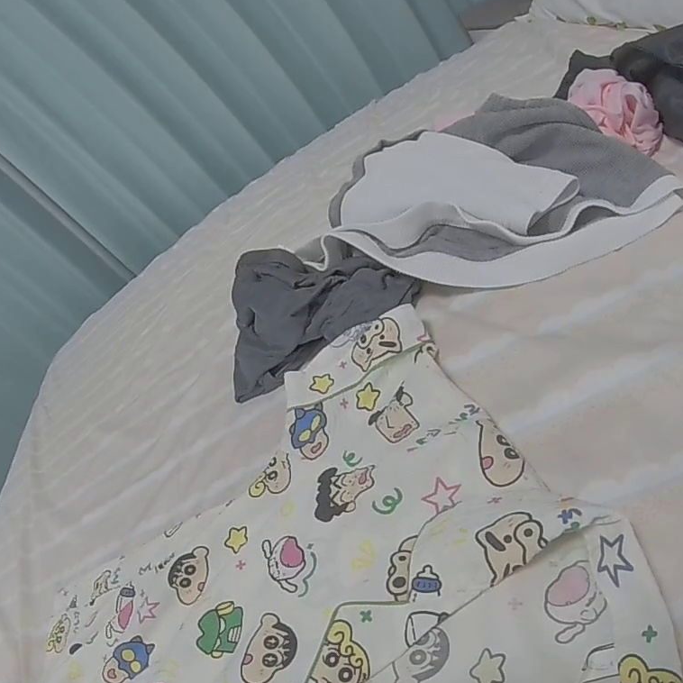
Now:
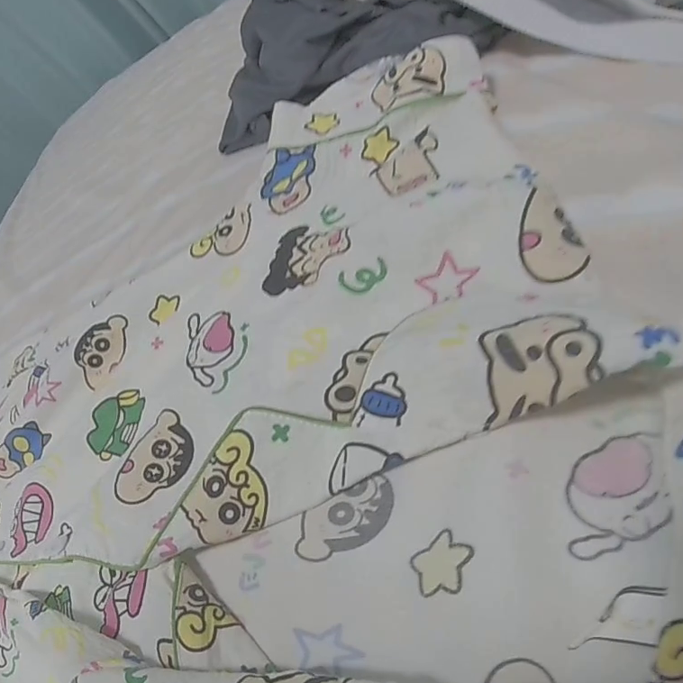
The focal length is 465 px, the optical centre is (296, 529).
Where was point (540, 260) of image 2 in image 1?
[496, 474]
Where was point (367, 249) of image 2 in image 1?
[385, 483]
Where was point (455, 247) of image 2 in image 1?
[442, 473]
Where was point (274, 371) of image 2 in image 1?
[343, 575]
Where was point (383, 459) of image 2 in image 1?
[435, 618]
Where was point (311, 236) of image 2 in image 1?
[341, 475]
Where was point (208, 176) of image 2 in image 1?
[232, 421]
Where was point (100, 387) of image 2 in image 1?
[194, 602]
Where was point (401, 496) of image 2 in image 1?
[452, 637]
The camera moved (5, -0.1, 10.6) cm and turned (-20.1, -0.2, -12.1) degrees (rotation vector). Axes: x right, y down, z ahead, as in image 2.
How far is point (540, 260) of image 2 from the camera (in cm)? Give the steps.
Match in image 1: (496, 474)
Lens distortion: too large to triangulate
Depth ≈ 14.7 cm
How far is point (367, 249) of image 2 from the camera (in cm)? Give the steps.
Match in image 1: (385, 483)
Lens distortion: too large to triangulate
Depth ≈ 19.1 cm
